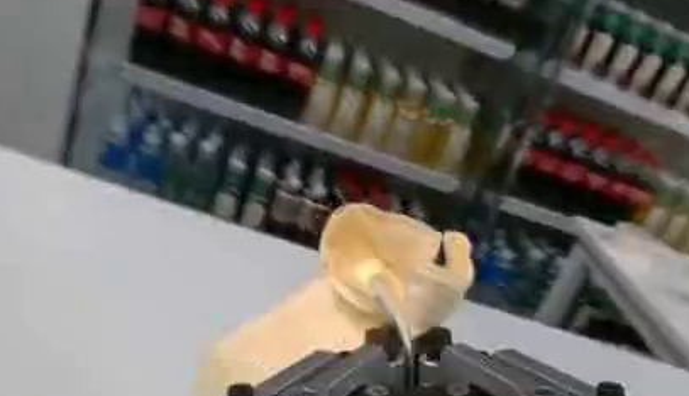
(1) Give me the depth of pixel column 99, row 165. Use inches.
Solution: approx. 54.6 in
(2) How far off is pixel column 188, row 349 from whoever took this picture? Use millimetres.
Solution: approx. 453 mm
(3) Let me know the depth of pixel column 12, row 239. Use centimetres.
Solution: approx. 49.8 cm
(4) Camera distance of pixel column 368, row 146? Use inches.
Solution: approx. 55.4 in
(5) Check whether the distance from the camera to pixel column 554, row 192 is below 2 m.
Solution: yes
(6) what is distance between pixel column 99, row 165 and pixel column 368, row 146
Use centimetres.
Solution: approx. 65.8 cm
